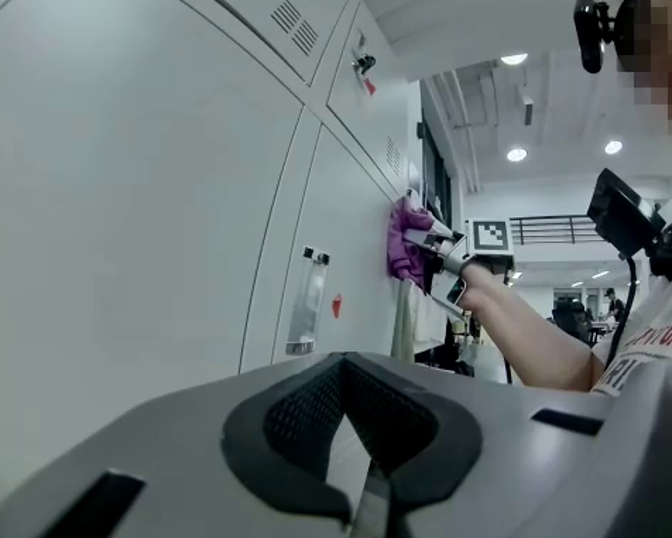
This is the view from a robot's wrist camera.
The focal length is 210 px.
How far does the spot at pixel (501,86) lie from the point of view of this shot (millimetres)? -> 2551
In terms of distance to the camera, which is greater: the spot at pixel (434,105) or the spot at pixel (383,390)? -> spot at pixel (434,105)
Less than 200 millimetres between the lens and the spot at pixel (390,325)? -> No
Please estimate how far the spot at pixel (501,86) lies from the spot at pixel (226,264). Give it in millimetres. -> 5283
